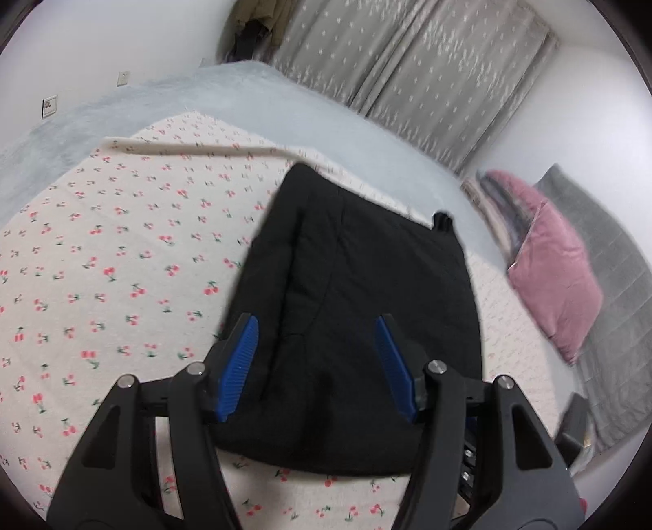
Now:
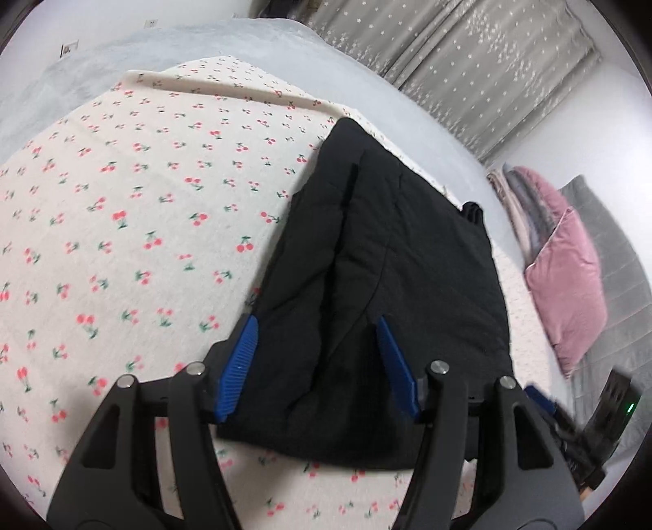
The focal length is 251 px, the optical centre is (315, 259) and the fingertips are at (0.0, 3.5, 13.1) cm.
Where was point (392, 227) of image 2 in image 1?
[335, 258]
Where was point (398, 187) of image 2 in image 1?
[340, 222]
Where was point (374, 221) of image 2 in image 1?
[317, 255]
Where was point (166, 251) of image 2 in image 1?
[149, 298]
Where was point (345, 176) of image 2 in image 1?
[293, 218]
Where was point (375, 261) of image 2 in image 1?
[318, 291]
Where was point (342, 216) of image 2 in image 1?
[291, 254]
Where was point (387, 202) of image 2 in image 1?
[330, 237]
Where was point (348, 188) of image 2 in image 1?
[296, 229]
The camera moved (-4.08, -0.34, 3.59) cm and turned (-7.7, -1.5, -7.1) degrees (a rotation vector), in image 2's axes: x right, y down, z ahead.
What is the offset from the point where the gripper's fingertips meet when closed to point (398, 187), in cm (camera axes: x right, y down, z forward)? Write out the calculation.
Same point in image 1: (340, 222)
Lens distortion: too large to triangulate
Depth by eye ≈ 20.4 cm
Right of the camera ≈ 7.2 cm
Down from the camera ≈ -6.2 cm
From the fingertips = (right, down, depth) − fingertips = (7.2, -6.2, 20.4) − (0.0, 3.5, 13.1) = (7.2, -9.7, 7.3) cm
Between the fingers? no
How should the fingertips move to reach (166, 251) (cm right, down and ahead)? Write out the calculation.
Same point in image 1: (149, 298)
Lens distortion: too large to triangulate
Depth by eye ≈ 16.8 cm
Right of the camera ≈ -11.4 cm
Down from the camera ≈ -0.6 cm
From the fingertips = (right, down, depth) − fingertips = (-11.4, -0.6, 16.8) − (0.0, 3.5, 13.1) = (-11.4, -4.1, 3.7) cm
Between the fingers? no
